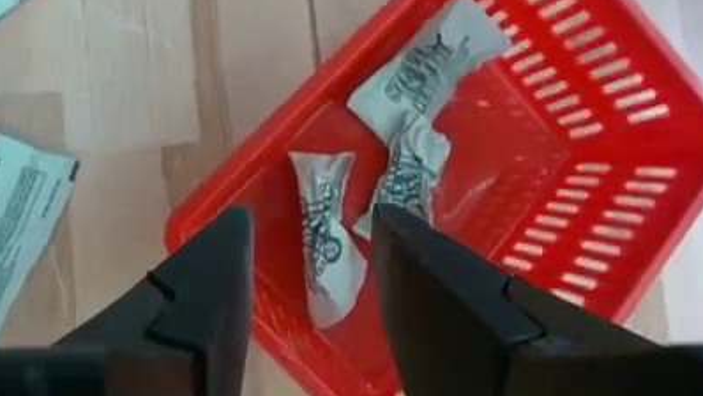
Prompt: Quick one: lateral offset from the jaws to the small red slotted plastic basket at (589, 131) in metres? Number only. Use signs: + is left.
Response: -0.110

Prompt: How much more forward travel do the fingers need to be level with the small red slotted plastic basket in metres? Number only.
Response: 0.108

